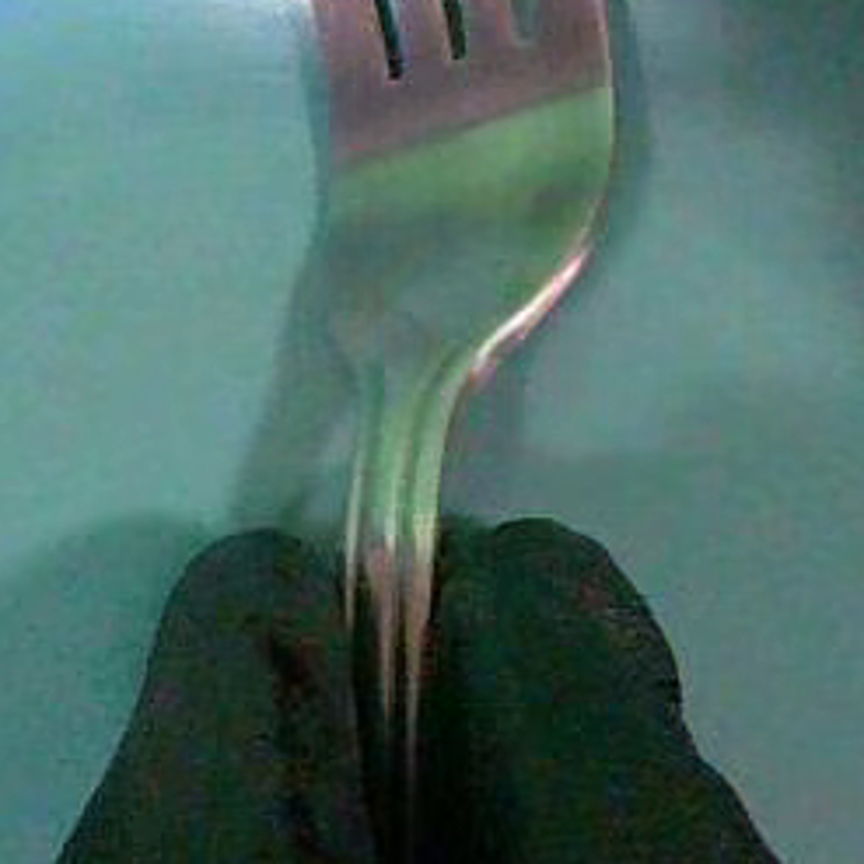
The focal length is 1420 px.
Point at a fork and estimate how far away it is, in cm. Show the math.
Pixel: (470, 78)
Opposite edges: (330, 283), (587, 255)
Span in the image = √((587 - 330)² + (283 - 255)²) = 259 px
True span ≈ 1.9 cm
Depth = focal length · true span / span in the image = 1420 · 1.9 / 259 = 10.4 cm
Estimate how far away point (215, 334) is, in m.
0.109
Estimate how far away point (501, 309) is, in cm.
9.9
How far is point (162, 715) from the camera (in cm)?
7.4
